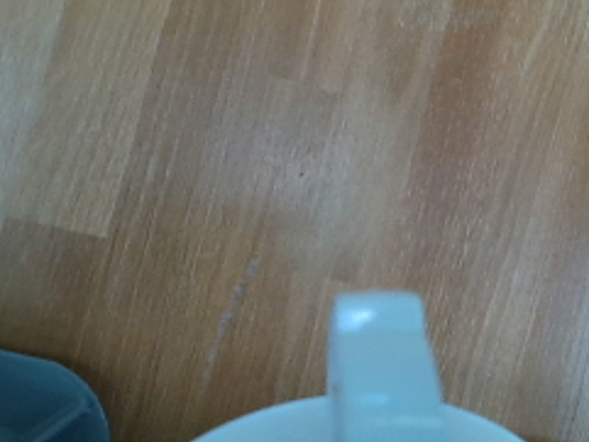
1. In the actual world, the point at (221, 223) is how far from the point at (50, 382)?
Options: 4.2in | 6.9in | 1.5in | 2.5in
2.5in
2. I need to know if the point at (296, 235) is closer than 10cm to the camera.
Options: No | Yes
No
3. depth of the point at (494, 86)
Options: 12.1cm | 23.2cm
23.2cm
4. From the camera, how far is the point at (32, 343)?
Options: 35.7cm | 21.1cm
21.1cm
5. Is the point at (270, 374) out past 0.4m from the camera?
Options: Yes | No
No
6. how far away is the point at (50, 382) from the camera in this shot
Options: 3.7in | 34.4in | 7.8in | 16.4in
7.8in
